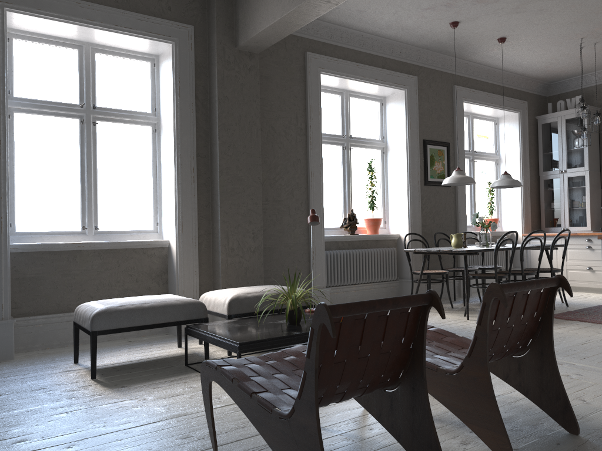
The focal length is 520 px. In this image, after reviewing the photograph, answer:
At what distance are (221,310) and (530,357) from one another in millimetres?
2400

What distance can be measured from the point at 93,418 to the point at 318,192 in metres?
3.65

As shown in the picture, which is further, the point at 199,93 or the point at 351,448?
the point at 199,93

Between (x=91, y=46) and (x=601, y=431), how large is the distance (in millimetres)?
4994

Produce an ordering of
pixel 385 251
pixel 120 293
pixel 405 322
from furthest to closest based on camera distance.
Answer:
pixel 385 251 > pixel 120 293 > pixel 405 322

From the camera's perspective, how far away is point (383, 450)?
7.27 ft

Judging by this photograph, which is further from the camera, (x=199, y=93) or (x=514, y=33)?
(x=514, y=33)

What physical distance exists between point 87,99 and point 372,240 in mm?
3620

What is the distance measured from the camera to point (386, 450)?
2.21 m

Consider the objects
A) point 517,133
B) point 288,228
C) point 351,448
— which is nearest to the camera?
point 351,448

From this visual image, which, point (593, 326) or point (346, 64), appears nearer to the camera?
point (593, 326)

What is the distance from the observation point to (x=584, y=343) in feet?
13.7

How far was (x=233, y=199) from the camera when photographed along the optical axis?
5.06 metres

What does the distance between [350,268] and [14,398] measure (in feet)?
12.9

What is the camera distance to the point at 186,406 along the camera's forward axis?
2841mm

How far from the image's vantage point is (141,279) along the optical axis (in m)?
4.93

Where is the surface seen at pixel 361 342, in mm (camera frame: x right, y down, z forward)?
(132, 402, 1786)

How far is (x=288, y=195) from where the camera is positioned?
5669 millimetres

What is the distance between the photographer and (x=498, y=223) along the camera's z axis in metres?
8.50

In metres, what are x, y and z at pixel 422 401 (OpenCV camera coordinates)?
(0.36, 0.65, 1.92)

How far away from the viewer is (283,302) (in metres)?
3.88

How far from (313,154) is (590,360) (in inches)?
136

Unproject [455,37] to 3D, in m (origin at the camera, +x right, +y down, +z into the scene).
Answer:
(1.62, -2.31, 6.38)
